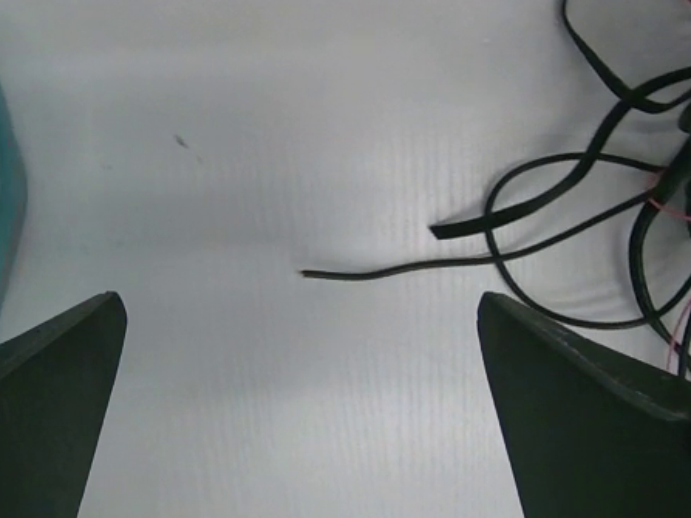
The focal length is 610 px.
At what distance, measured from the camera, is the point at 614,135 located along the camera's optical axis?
26.3 cm

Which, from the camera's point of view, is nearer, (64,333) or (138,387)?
(64,333)

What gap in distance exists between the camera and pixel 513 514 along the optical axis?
28.1 centimetres

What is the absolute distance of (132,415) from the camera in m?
0.265

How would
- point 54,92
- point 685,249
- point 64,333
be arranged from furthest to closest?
point 685,249 > point 54,92 > point 64,333

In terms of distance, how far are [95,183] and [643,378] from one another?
22.4 cm

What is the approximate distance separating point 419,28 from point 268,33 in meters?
0.063

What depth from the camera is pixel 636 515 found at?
83 millimetres

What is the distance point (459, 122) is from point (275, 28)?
87 mm

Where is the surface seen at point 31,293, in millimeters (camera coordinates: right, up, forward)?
(-137, -15, 255)

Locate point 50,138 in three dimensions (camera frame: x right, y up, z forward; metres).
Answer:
(-0.126, 0.051, 0.248)

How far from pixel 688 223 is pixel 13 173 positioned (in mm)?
261

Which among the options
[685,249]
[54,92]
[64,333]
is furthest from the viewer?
[685,249]

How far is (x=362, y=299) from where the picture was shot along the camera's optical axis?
26.4 cm

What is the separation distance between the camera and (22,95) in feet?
0.803

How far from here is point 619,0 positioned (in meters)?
0.256

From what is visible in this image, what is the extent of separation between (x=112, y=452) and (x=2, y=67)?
17.4cm

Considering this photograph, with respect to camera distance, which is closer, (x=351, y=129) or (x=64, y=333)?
(x=64, y=333)

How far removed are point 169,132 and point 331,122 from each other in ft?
0.226

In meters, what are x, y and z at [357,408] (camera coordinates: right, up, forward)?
(0.005, -0.066, 0.270)

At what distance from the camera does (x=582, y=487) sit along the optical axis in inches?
3.88

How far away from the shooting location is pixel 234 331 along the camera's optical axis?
0.263 metres
